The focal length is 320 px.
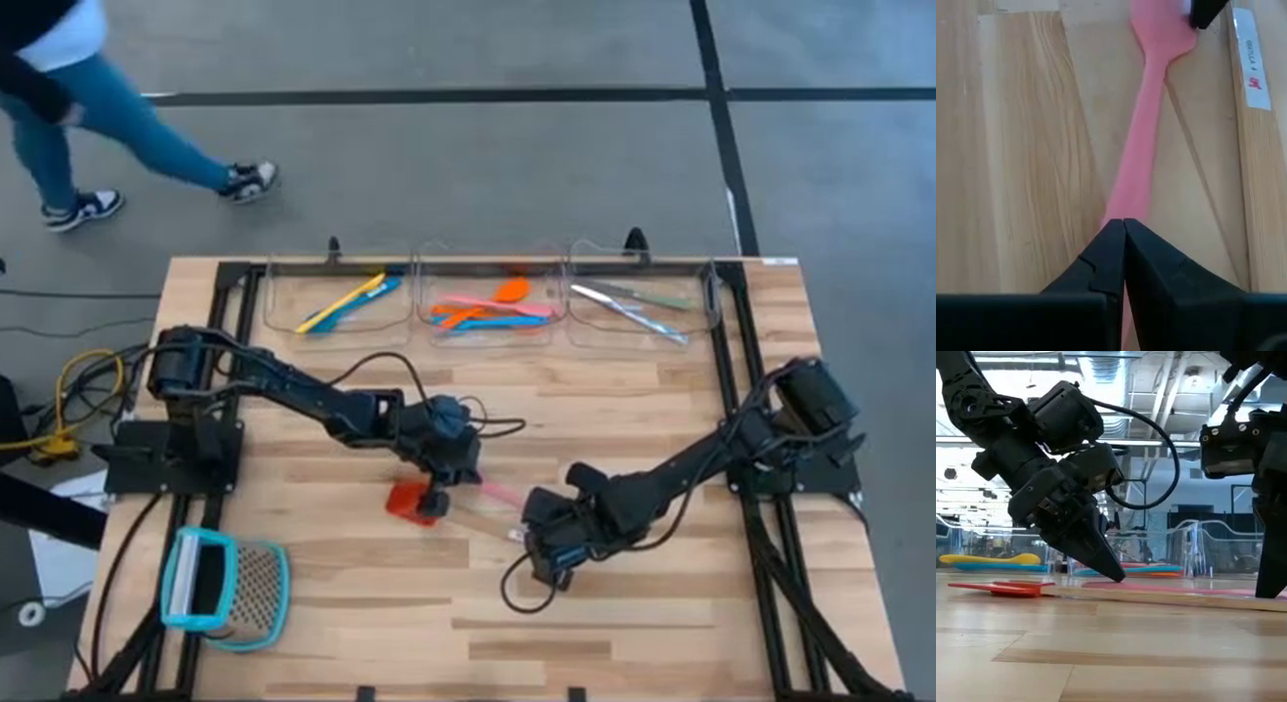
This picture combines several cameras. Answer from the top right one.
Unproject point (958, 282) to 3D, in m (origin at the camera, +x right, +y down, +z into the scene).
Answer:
(-0.053, 0.037, 0.107)

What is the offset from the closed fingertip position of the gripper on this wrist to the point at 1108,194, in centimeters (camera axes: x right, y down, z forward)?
(-0.5, -1.2, 2.0)

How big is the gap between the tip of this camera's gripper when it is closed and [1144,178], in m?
0.032

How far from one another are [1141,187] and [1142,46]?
8.0 centimetres

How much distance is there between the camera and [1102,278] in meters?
0.064

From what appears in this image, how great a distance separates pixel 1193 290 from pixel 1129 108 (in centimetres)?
10.4

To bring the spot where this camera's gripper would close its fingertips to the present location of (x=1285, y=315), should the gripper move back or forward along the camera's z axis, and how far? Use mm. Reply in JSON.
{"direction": "back", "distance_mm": 73}

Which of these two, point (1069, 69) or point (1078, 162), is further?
point (1069, 69)

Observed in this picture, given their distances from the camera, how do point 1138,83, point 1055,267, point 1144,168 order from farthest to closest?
point 1138,83
point 1144,168
point 1055,267

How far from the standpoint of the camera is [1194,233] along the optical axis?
128 millimetres

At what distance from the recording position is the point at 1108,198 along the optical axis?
0.422 feet

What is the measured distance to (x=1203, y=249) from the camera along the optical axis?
126mm

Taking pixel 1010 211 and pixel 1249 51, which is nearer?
pixel 1010 211

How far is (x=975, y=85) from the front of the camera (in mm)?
142

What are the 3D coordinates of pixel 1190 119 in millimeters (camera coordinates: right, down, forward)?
(37, -26, 152)

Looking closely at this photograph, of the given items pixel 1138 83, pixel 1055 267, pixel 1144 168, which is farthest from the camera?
pixel 1138 83

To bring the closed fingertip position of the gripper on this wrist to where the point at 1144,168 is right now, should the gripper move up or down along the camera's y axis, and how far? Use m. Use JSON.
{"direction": "up", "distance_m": 0.023}

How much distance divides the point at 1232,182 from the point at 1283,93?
0.209 feet

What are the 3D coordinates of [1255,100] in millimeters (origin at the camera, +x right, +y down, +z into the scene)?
(71, -37, 159)

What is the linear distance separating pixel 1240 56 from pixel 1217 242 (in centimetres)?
10.1

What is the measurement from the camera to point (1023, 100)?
5.60 inches

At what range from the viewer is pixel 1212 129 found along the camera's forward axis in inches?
5.95

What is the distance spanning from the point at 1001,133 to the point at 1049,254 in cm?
5.6

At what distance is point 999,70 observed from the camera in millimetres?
147

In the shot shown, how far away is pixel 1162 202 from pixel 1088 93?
0.062 meters

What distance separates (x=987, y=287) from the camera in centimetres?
10.8
